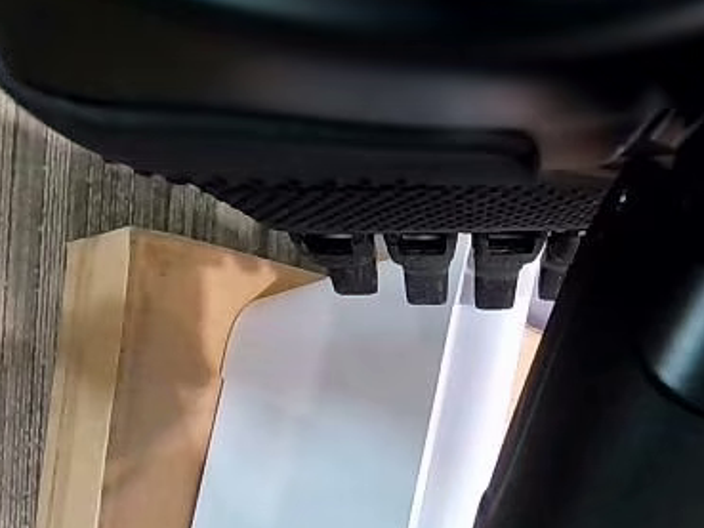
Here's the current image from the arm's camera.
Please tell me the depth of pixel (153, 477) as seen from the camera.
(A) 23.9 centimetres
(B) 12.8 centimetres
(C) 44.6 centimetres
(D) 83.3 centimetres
C

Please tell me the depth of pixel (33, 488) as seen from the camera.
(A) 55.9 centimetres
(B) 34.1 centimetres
A

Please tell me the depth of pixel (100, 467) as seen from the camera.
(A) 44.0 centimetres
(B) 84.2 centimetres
A

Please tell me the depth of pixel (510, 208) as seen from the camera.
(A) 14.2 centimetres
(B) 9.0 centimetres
B

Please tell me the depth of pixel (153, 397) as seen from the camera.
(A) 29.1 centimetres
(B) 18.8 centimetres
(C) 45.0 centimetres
C

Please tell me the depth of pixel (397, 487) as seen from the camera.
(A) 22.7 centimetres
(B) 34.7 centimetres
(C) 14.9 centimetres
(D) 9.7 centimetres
A

